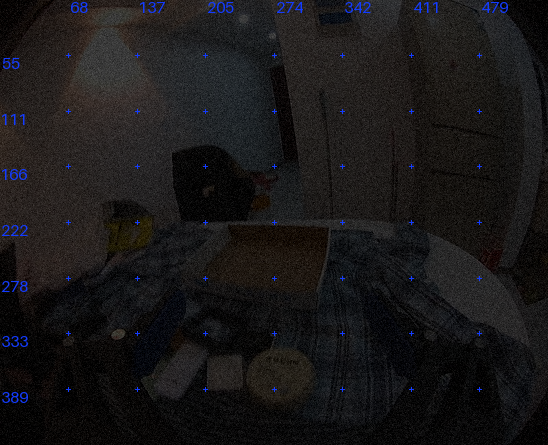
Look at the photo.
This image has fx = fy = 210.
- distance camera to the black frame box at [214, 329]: 0.269 m.
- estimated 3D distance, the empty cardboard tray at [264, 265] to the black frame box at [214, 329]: 0.166 m.
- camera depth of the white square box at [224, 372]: 0.204 m.
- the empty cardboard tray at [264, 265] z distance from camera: 0.402 m.
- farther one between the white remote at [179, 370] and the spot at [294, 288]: The spot at [294, 288].
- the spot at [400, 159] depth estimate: 1.295 m.
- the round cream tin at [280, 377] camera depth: 0.171 m.
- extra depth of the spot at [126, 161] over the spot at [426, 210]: 0.457 m.
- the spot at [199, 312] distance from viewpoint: 0.278 m.
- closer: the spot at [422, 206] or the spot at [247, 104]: The spot at [422, 206].
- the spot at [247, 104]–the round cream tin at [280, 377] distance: 3.665 m.
